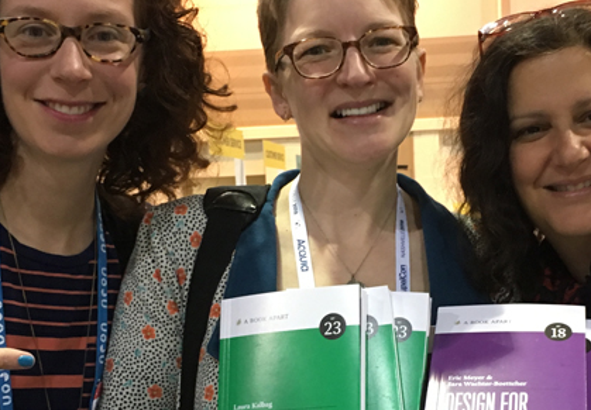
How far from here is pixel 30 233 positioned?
168 cm

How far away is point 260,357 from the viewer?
1.30 metres

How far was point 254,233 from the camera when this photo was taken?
1574mm

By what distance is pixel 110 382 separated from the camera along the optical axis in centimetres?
149

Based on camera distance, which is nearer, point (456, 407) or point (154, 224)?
point (456, 407)

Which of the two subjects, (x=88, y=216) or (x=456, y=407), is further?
(x=88, y=216)

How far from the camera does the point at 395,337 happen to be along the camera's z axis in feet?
4.38

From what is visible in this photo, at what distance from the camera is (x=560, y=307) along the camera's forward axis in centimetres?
133

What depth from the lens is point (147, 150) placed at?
6.47ft

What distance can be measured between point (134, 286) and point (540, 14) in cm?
97

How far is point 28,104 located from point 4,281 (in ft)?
1.12

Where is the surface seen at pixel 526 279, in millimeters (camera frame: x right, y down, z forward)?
(478, 155, 1704)

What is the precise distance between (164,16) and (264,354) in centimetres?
87

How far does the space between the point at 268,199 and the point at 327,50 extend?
306 mm

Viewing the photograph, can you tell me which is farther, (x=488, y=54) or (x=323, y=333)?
(x=488, y=54)

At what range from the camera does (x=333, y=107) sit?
158 centimetres

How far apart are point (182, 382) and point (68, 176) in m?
0.51

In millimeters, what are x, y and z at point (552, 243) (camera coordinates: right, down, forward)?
(547, 81, 1762)

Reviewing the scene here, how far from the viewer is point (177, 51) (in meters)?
1.89

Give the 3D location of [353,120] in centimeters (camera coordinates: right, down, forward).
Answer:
(11, -15, 158)

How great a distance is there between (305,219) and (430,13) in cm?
697
